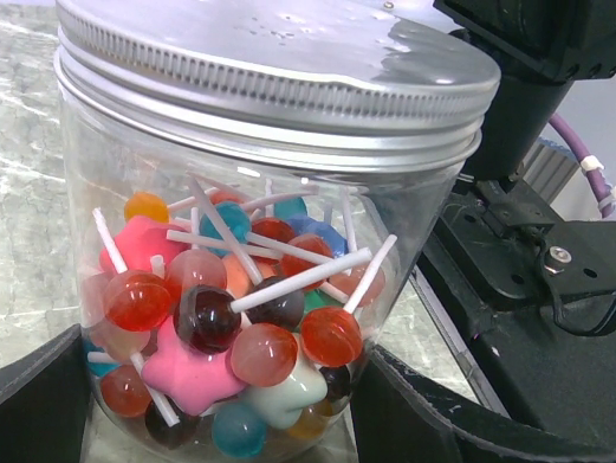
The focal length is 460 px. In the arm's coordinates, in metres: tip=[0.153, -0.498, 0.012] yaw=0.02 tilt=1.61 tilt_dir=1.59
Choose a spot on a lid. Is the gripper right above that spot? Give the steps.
Lid: at (303, 83)
Where the gripper would land: (222, 369)
Gap right in the image ≈ -0.001 m
Gap up in the image ≈ -0.029 m (measured in the arm's xy plane; from this camera angle, the point appears above the landing spot)
Image right, in the arm's axes = (cos(yaw), sin(yaw)) = (cos(0.02), sin(0.02)) = (1.000, 0.020)
Image up, in the arm's axes = (-sin(yaw), cos(yaw)) = (-0.020, 1.000)
Move = gap right × image right + gap up × image up = -0.001 × (1.000, 0.020) + (-0.029) × (-0.020, 1.000) = (0.000, -0.029) m
Target = tip + move = (0.153, -0.498) + (0.000, -0.029) = (0.153, -0.527) m
Distance to move = √(0.000² + (-0.029)²) = 0.029 m
Lined up (within 0.02 m)? 0.029 ≥ 0.02, so no
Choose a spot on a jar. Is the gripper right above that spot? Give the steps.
Jar: at (266, 153)
Where the gripper would land: (222, 369)
Gap right in the image ≈ -0.004 m
Gap up in the image ≈ -0.030 m (measured in the arm's xy plane; from this camera angle, the point appears above the landing spot)
Image right, in the arm's axes = (cos(yaw), sin(yaw)) = (cos(0.02), sin(0.02)) = (1.000, 0.020)
Image up, in the arm's axes = (-sin(yaw), cos(yaw)) = (-0.020, 1.000)
Move = gap right × image right + gap up × image up = -0.004 × (1.000, 0.020) + (-0.030) × (-0.020, 1.000) = (-0.003, -0.030) m
Target = tip + move = (0.153, -0.498) + (-0.003, -0.030) = (0.150, -0.528) m
Distance to move = √((-0.003)² + (-0.030)²) = 0.030 m
Lined up (within 0.02 m)? 0.030 ≥ 0.02, so no
